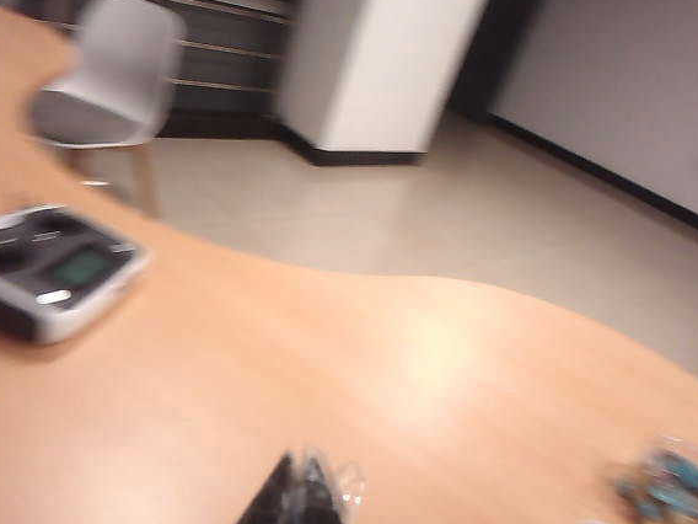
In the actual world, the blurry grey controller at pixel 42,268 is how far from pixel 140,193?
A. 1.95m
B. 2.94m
A
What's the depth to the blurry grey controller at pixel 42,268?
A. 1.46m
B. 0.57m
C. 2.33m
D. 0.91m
B
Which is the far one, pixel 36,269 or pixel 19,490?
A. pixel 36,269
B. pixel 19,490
A
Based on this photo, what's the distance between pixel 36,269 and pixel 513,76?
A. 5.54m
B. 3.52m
A
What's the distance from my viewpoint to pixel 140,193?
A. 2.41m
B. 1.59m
A
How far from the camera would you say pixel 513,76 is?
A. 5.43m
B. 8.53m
A
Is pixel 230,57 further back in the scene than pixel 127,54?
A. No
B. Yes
B
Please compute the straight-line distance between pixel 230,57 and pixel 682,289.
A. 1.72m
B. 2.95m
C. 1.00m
B
